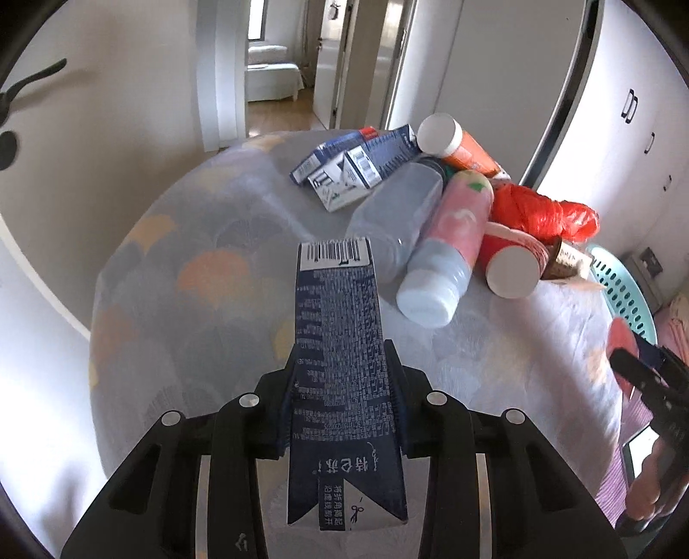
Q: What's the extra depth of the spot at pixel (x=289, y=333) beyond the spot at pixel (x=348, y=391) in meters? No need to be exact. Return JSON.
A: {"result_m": 0.08}
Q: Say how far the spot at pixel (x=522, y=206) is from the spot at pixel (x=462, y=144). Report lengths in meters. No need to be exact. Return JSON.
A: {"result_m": 0.09}
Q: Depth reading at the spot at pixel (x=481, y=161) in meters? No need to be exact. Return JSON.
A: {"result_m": 0.25}
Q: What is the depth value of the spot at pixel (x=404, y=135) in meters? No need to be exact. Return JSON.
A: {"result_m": 0.24}
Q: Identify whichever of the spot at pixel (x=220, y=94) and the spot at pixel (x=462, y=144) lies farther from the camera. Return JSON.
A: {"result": "spot at pixel (x=220, y=94)"}
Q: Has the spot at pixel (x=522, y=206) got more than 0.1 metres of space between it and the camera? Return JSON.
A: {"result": true}
